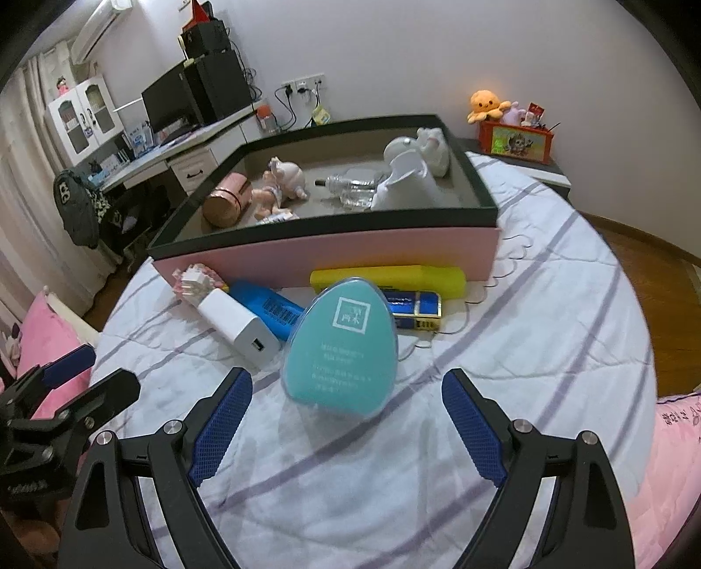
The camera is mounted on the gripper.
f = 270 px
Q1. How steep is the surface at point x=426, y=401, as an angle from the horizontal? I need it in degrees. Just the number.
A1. 0

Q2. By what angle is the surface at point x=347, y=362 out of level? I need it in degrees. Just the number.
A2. 22

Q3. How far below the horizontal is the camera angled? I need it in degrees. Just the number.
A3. 48

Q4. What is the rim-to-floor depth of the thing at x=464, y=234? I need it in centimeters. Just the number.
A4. 5.2

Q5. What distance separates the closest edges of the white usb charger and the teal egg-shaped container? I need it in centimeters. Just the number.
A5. 3.2

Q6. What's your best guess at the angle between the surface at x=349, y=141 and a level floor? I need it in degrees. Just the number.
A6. 78

